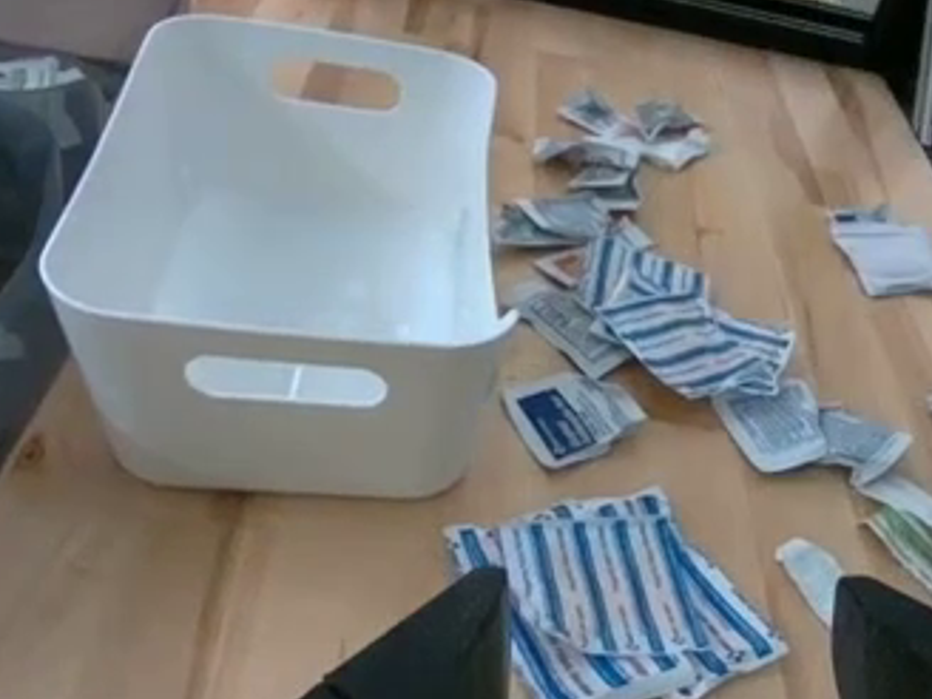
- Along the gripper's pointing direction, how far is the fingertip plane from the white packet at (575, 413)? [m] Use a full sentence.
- Only counting the approach direction, the white packet at (575, 413) is forward of the fingertip plane by 0.264 metres.
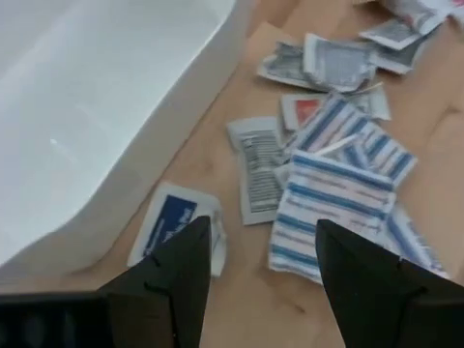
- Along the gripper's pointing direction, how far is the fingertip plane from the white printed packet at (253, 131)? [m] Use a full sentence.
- Only counting the approach direction, the white printed packet at (253, 131) is forward of the fingertip plane by 0.087 metres.
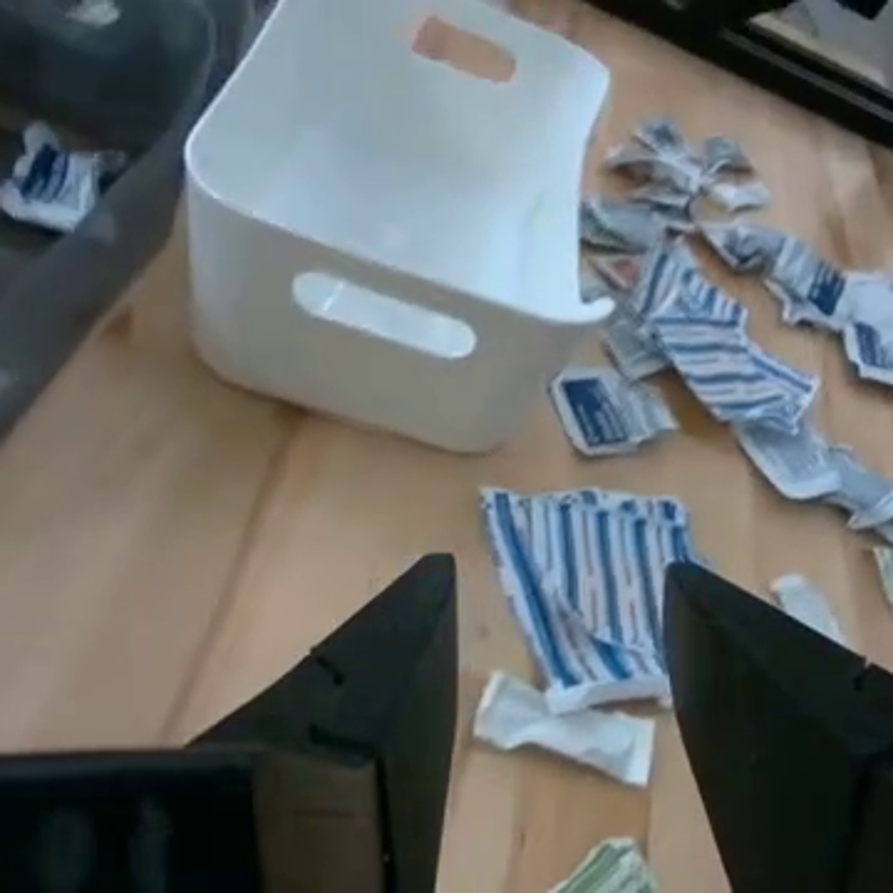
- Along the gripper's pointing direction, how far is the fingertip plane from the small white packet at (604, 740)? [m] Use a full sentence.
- Only counting the approach direction, the small white packet at (604, 740) is forward of the fingertip plane by 0.110 metres.
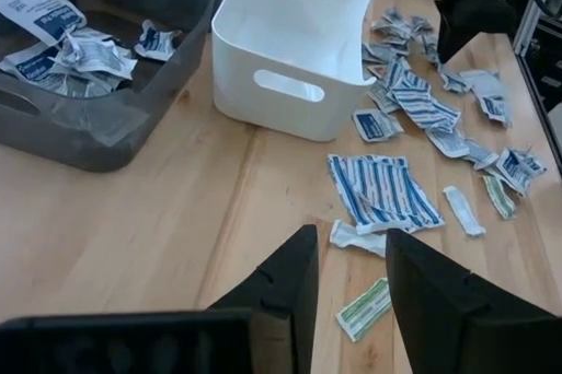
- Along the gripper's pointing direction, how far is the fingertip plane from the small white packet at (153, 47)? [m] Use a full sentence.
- Only counting the approach direction, the small white packet at (153, 47) is forward of the fingertip plane by 0.257 metres.
